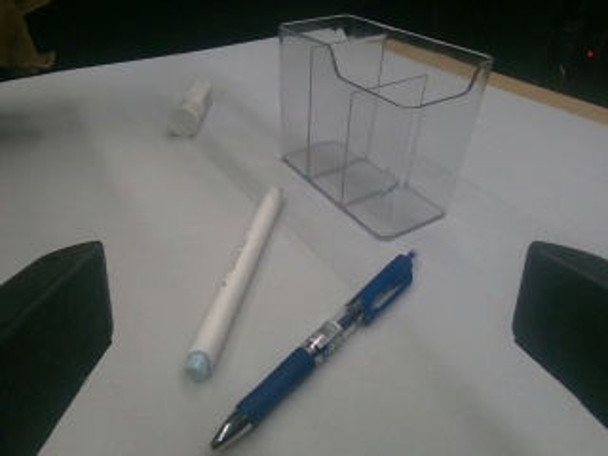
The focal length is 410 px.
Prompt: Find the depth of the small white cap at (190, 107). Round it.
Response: Approx. 36 cm.

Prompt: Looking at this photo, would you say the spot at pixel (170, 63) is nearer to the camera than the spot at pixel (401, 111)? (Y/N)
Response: N.

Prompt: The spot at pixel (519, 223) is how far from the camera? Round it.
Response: Approx. 28 cm.

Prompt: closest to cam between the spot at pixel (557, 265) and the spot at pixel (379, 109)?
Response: The spot at pixel (557, 265).

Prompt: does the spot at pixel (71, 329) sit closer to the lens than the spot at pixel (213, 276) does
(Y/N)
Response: Y.

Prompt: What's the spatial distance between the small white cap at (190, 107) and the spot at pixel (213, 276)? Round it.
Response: Approx. 20 cm.

